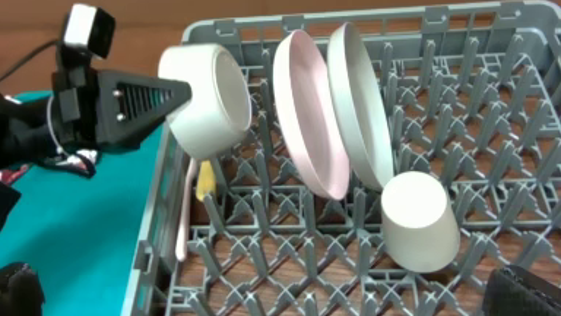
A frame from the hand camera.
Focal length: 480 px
Please report the left/right offset of the small white cup @ (420, 224) from the gripper. 13.6 centimetres to the right
Compute the depth of the small white cup @ (420, 224) in camera coordinates. 41.3 centimetres
